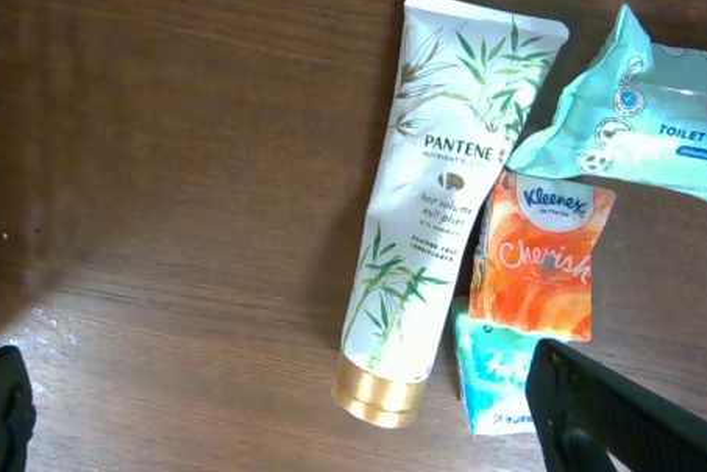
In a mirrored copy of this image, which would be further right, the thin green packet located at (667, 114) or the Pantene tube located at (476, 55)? The Pantene tube.
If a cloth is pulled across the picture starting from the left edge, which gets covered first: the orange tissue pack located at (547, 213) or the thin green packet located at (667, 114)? The orange tissue pack.
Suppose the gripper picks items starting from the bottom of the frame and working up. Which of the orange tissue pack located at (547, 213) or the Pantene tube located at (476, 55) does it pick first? The orange tissue pack.
